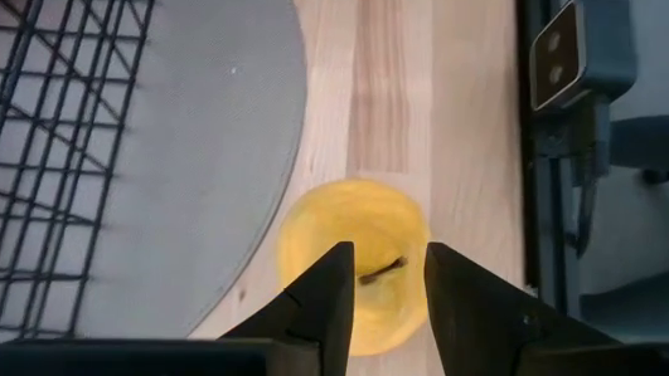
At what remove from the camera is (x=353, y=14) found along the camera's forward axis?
25.1 centimetres

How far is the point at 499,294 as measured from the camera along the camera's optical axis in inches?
2.86

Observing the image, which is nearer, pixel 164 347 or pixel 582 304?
pixel 164 347

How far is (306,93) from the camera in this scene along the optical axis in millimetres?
239

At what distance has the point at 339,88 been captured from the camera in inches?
9.40

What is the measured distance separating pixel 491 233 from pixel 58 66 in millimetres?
273

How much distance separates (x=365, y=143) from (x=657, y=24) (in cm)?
129.3

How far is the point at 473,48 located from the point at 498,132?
5.5 centimetres

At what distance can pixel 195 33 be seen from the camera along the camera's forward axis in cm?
25.2

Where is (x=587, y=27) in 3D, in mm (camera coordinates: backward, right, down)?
(-175, 112, -71)

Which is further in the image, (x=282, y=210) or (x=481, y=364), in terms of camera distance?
(x=282, y=210)

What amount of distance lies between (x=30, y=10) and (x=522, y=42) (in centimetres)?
30.2

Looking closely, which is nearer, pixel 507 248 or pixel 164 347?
pixel 164 347

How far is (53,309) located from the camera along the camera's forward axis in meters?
0.22

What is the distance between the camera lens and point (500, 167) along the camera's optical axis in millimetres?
224

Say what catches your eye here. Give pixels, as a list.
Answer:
- yellow fruit [378, 224]

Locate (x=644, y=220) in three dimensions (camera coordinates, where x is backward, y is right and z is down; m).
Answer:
(-0.895, 0.709, 0.075)

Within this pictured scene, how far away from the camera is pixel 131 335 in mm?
210
